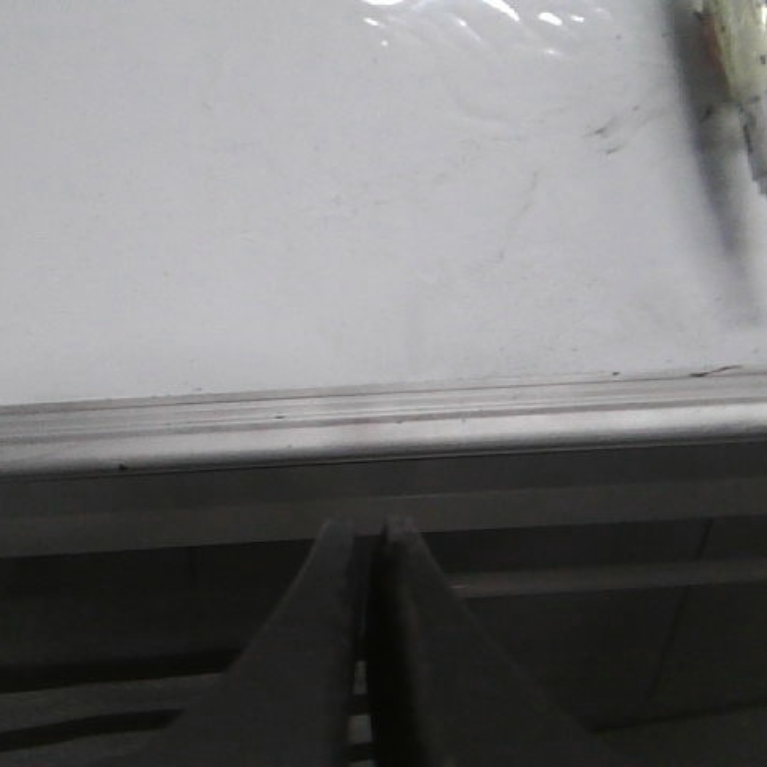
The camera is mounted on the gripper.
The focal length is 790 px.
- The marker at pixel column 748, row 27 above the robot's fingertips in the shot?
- Yes.
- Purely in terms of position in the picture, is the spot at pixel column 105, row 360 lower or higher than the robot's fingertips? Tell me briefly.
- In the picture, the spot at pixel column 105, row 360 appears higher than the robot's fingertips.
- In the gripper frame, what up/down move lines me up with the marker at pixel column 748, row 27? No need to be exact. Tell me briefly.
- Shift 8 cm up.
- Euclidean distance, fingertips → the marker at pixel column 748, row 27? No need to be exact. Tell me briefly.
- About 19 cm straight-line.
